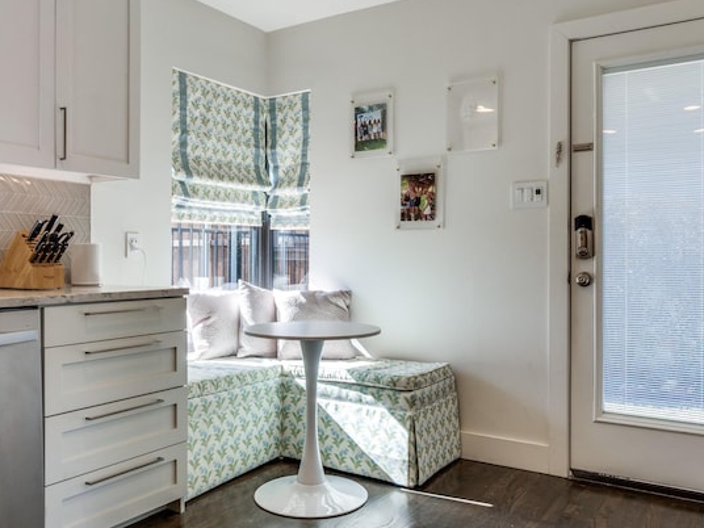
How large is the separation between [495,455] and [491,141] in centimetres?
153

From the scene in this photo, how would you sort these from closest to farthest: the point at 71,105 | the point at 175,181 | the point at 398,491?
the point at 71,105 < the point at 398,491 < the point at 175,181

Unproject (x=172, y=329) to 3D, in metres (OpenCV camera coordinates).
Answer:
(-0.68, 0.25, 2.36)

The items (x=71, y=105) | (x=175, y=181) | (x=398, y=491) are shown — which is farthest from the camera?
(x=175, y=181)

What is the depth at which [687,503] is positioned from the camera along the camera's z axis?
8.46 ft

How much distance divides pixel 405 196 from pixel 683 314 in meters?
1.41

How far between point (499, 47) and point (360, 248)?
1248 mm

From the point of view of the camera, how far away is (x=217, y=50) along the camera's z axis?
343cm

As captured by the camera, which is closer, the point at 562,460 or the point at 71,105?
the point at 71,105

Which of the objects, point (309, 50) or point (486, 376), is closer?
point (486, 376)

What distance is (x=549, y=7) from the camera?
9.56 ft

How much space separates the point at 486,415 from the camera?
309 cm

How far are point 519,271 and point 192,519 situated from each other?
1801 millimetres

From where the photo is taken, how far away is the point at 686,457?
263cm

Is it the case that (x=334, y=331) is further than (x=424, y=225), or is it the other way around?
(x=424, y=225)

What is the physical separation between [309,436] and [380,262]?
1.13 m

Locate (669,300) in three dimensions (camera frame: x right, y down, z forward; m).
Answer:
(1.34, 0.15, 2.66)

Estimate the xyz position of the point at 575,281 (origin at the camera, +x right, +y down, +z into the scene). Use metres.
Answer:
(1.01, 0.08, 2.85)

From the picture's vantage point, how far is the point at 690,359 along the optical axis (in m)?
2.62

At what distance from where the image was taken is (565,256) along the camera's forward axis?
2.86 meters

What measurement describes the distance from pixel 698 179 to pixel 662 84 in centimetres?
43

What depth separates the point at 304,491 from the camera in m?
2.55

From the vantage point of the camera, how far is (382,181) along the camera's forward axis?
3392 millimetres
